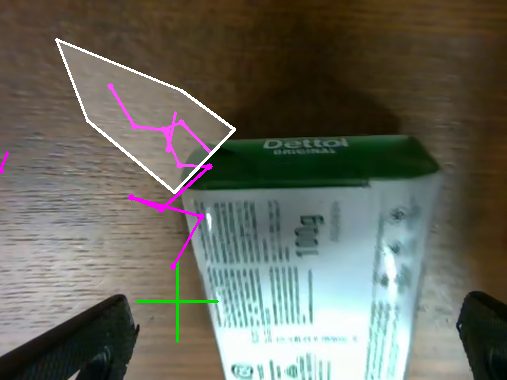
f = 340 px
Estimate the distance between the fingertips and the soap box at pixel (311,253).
28 millimetres

